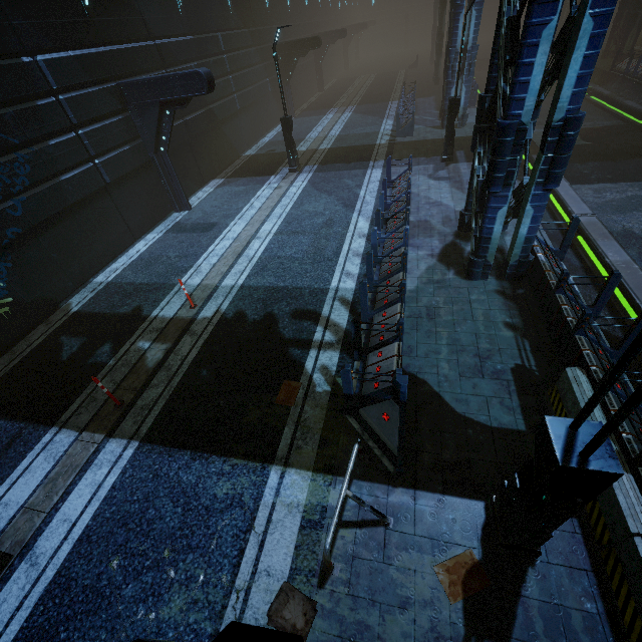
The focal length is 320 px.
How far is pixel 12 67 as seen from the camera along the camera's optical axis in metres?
8.69

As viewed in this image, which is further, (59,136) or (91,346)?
(59,136)

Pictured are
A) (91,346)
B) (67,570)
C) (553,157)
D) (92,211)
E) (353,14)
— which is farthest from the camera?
(353,14)

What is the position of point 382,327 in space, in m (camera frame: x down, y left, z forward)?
(0.14, -1.34, 6.96)

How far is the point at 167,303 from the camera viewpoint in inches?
380

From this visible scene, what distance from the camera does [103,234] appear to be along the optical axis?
38.6 ft

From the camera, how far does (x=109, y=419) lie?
22.2 ft

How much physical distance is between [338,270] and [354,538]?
6893 millimetres

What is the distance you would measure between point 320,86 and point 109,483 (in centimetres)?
4177

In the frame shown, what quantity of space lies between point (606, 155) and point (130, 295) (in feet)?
72.5

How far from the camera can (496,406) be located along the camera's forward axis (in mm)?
5832

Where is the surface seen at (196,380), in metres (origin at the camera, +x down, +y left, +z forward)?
(1.35, 2.82, 7.25)

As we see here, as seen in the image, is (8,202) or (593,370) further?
(8,202)

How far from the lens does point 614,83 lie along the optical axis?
2308cm

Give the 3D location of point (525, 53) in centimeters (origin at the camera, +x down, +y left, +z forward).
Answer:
(-446, -341, 536)

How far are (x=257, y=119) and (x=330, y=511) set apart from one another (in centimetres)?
2529

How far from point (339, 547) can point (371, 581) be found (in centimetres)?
57

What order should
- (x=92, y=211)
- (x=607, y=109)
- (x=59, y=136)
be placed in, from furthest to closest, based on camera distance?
(x=607, y=109) > (x=92, y=211) > (x=59, y=136)

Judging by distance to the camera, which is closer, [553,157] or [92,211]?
[553,157]

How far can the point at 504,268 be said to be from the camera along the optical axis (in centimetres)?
831

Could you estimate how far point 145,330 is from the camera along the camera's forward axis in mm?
8828

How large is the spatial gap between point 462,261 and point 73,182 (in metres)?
12.5

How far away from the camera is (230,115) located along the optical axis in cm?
1945
